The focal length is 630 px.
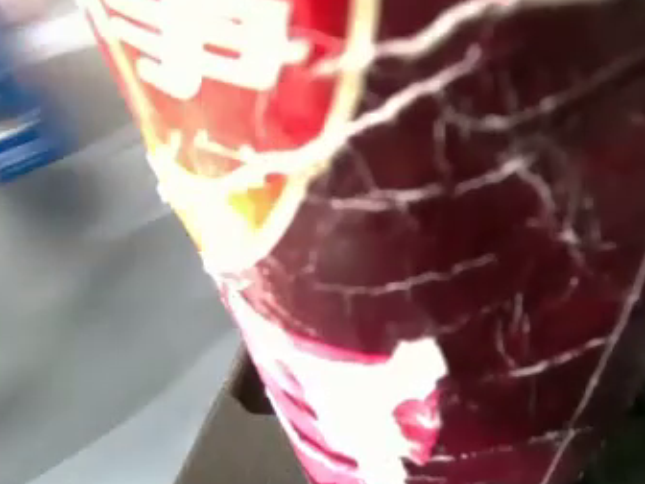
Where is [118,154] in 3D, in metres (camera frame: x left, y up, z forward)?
(0.101, 0.044, 0.333)

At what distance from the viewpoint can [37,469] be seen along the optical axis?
0.795ft

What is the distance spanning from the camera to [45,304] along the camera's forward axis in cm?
28.5

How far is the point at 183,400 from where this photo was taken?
0.812ft

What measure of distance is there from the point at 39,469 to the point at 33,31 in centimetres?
28.7

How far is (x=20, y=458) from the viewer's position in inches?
9.68

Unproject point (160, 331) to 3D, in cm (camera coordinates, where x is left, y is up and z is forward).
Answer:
(6.5, -3.7, 26.7)

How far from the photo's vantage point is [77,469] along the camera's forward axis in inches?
9.44

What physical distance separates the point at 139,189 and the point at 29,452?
0.414ft

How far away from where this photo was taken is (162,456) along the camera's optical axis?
0.777ft

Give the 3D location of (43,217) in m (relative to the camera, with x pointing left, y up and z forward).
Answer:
(0.131, 0.011, 0.315)

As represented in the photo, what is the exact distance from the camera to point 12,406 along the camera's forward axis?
259mm

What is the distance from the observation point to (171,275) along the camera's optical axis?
282mm

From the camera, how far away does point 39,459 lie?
244mm
